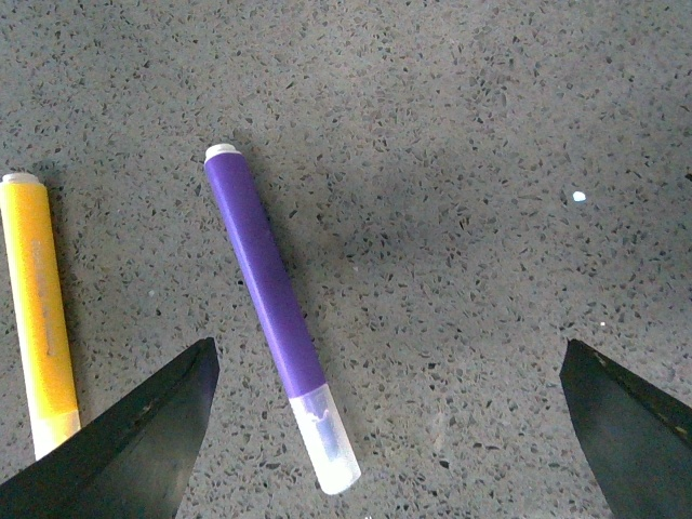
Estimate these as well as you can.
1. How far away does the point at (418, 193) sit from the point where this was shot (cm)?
It's about 16.1 cm away.
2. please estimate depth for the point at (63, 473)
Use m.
I'd say 0.060 m.
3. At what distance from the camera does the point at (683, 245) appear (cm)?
The camera is 14.8 cm from the point at (683, 245).
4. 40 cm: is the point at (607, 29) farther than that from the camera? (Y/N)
N.
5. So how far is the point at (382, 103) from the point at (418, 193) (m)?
Close to 0.038 m.
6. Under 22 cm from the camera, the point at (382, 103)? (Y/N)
Y.
